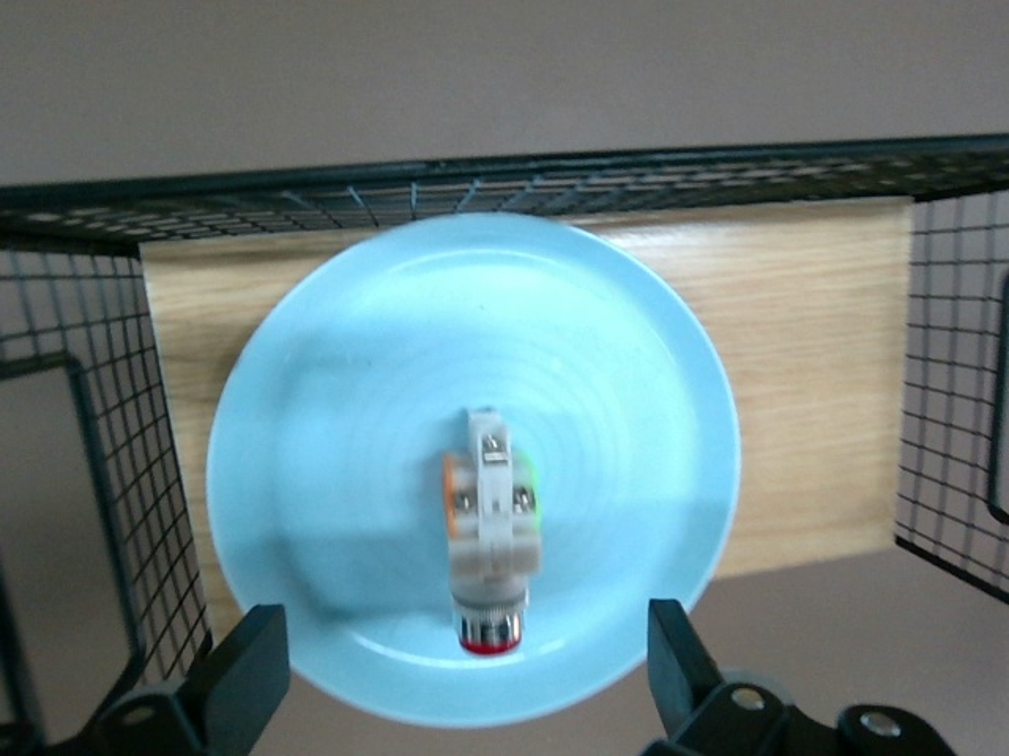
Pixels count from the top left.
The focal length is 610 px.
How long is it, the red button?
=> 0.084 meters
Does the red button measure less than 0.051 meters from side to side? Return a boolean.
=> true
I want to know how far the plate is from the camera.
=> 0.219 meters
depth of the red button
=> 0.196 meters
